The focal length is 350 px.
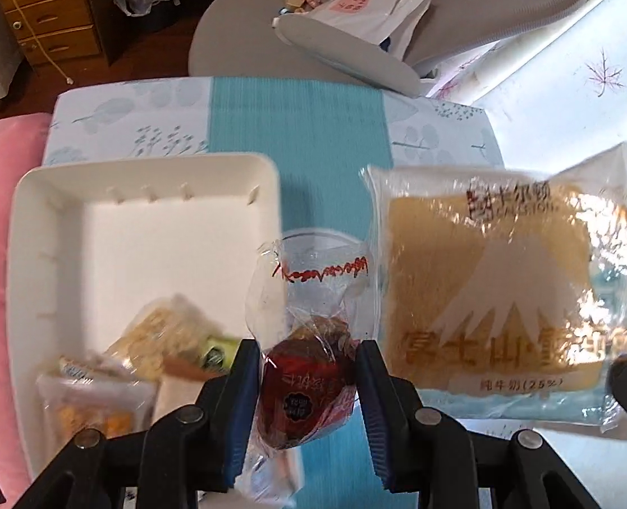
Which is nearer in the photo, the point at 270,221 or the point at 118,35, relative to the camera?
the point at 270,221

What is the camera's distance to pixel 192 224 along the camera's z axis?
34.8cm

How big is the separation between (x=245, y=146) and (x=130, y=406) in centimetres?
30.1

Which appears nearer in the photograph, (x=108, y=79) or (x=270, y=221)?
(x=270, y=221)

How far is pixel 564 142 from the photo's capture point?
0.389m

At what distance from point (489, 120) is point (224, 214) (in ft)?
1.551

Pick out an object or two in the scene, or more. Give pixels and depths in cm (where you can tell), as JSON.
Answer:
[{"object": "clear wrapper", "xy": [306, 389]}, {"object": "white tray", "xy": [81, 198], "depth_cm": 30.5}, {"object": "grey chair", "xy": [261, 18], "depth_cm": 65.9}]

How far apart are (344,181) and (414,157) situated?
11.7cm

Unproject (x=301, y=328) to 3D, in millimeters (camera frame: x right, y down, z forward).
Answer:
(-4, 26, 118)

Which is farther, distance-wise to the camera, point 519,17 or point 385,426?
point 519,17

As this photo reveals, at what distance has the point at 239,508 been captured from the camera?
0.243m

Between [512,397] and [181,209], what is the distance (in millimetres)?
338

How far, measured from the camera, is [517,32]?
0.364 metres

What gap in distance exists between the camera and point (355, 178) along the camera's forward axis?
16.30 inches

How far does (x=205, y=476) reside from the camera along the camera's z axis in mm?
64

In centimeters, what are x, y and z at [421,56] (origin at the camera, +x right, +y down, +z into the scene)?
(19.3, -35.0, 51.8)

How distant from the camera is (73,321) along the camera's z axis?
0.294 metres

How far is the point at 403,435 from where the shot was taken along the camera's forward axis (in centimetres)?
7.5
